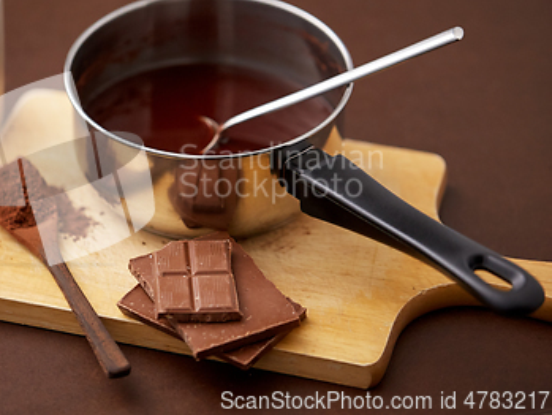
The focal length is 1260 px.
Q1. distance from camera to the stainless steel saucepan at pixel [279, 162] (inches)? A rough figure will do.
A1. I'd estimate 25 inches.

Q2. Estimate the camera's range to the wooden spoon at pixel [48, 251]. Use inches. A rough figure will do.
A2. It's about 26 inches away.

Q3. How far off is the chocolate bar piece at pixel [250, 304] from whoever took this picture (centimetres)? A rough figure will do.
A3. Roughly 62 centimetres from the viewpoint.

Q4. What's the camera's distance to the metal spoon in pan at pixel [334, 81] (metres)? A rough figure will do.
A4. 0.65 metres or so.

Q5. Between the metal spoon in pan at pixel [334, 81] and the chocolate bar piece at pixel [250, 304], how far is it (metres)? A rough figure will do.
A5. ~0.12 metres

